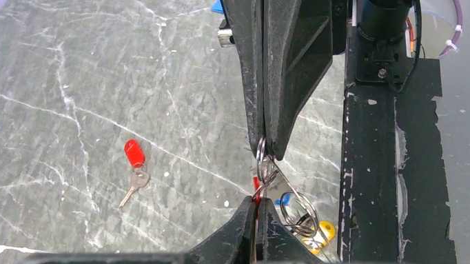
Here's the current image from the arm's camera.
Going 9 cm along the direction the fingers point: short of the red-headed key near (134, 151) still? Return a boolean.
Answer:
True
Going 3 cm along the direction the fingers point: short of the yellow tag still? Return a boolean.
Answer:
True
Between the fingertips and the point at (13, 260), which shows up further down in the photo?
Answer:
The point at (13, 260)
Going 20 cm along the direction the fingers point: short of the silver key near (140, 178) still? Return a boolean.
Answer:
False
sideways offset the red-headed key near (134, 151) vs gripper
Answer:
Left 18.4 cm
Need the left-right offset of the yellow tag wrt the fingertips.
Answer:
Right 5.2 cm
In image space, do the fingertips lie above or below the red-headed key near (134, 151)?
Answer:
Below
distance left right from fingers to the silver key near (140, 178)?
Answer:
Left 17.0 cm
